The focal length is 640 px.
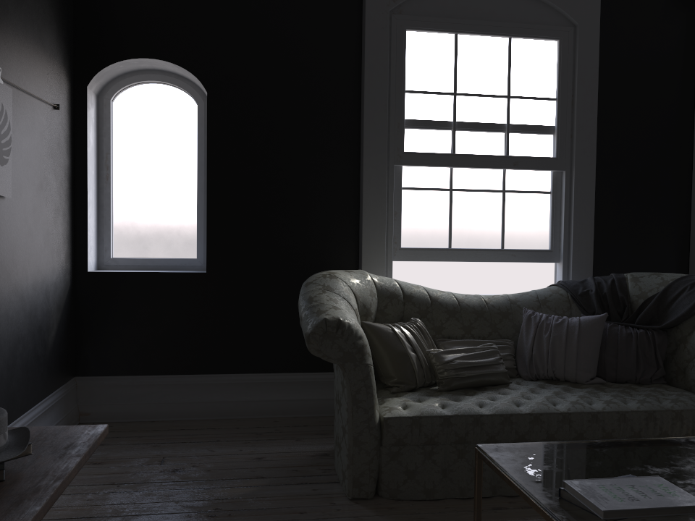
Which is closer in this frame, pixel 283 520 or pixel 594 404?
pixel 283 520

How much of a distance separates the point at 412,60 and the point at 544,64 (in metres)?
1.05

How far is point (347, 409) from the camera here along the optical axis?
325 cm

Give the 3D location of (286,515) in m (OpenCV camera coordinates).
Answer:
(-0.29, 1.22, 3.05)

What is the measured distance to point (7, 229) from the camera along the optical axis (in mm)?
3365

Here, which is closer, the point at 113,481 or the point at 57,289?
the point at 113,481

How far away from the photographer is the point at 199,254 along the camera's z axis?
5.01 meters

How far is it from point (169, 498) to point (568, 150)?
377 cm

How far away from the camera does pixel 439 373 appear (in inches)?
148

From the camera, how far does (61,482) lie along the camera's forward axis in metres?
1.56

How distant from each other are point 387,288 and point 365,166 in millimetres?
1032

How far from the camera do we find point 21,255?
3561mm

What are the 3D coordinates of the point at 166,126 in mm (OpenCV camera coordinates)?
(-1392, -1030, 4993)

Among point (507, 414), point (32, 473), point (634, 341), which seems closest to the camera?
point (32, 473)

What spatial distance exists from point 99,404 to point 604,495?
3820 mm

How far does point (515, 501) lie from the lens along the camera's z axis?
3250 mm

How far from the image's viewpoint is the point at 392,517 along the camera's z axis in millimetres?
3037

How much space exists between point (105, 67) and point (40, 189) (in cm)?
119

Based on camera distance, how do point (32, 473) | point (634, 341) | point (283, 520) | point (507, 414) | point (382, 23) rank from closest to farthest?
point (32, 473), point (283, 520), point (507, 414), point (634, 341), point (382, 23)

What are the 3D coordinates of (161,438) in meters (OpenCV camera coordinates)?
(-1.23, 1.18, 4.25)

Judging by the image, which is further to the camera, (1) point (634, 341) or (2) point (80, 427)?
(1) point (634, 341)

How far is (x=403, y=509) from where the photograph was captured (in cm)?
313

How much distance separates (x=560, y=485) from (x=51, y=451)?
1497 mm
